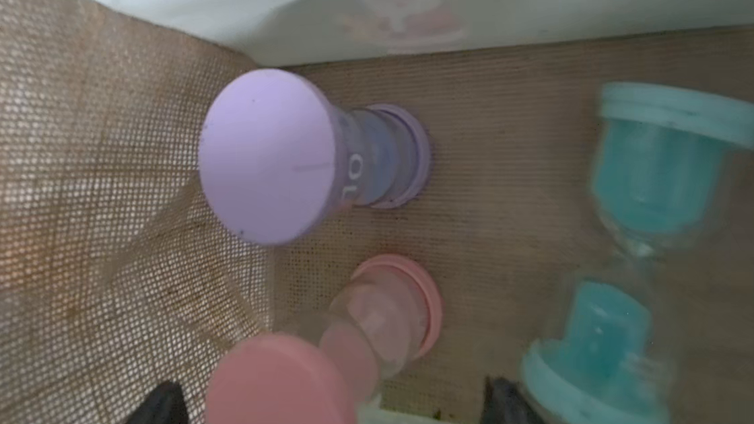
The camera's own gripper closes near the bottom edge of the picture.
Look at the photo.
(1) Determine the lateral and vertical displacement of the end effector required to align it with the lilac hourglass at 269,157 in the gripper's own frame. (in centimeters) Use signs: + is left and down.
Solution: [1.6, -3.7]
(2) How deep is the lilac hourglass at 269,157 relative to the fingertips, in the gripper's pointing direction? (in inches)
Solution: 1.4
